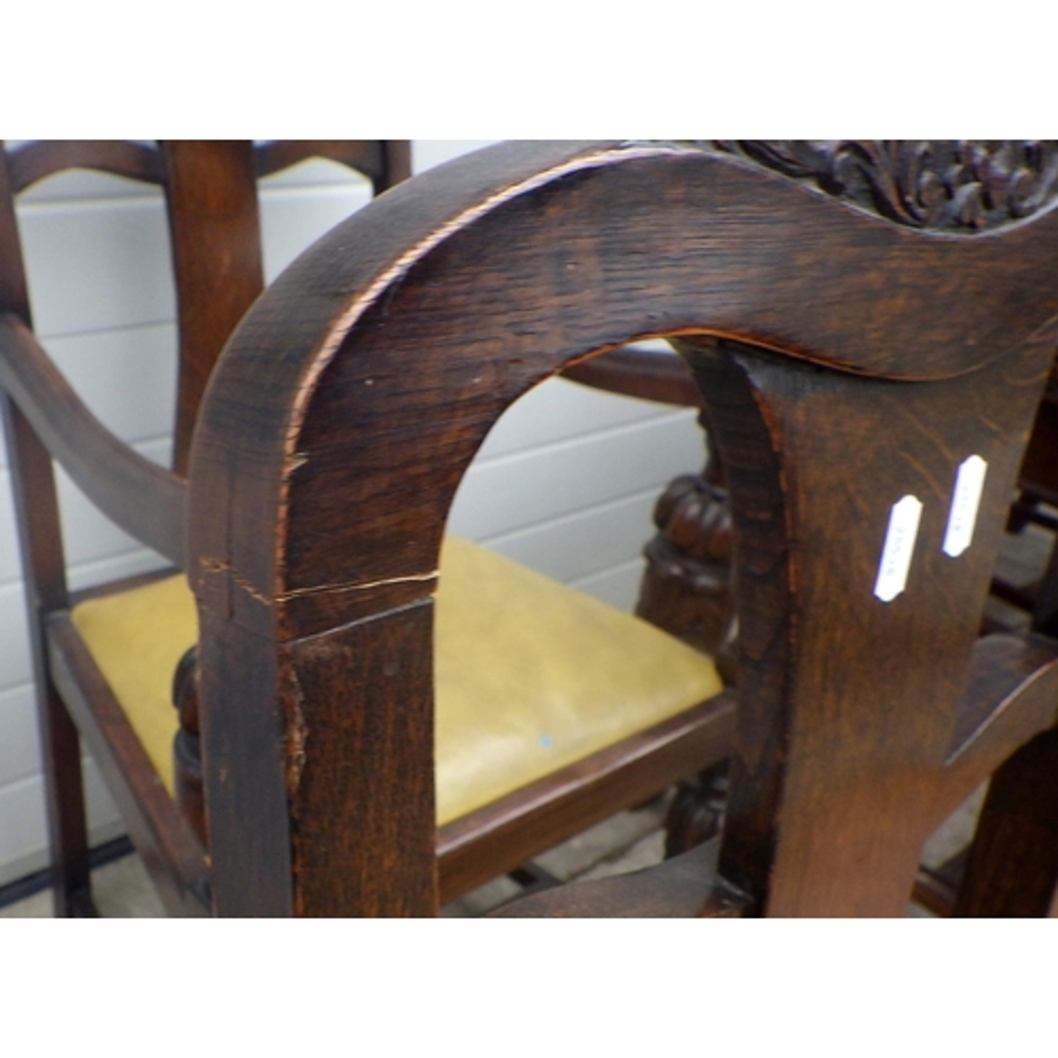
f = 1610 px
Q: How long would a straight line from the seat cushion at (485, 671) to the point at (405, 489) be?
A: It's about 54.8 cm.
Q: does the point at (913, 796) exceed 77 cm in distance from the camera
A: Yes.
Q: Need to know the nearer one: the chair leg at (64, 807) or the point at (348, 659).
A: The point at (348, 659) is nearer.
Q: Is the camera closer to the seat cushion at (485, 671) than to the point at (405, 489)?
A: No.
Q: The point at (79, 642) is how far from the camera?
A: Roughly 140.3 cm from the viewpoint.
